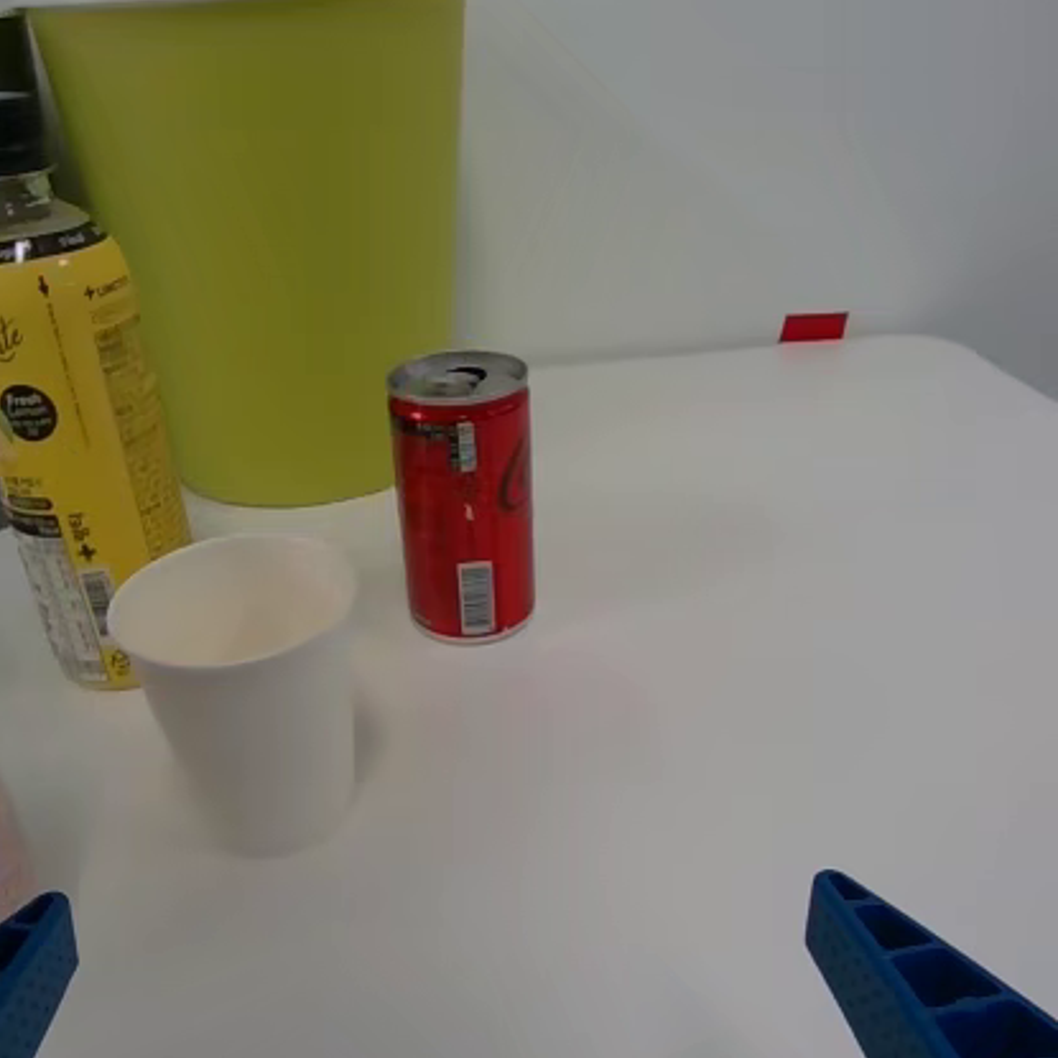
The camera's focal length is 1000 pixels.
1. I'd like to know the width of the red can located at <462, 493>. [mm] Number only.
49
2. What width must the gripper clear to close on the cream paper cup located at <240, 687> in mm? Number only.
61
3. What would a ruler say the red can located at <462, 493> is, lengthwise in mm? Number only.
111
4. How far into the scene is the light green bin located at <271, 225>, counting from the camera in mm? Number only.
435
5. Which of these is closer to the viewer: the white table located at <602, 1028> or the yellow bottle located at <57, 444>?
white table
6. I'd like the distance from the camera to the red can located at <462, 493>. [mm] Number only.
360
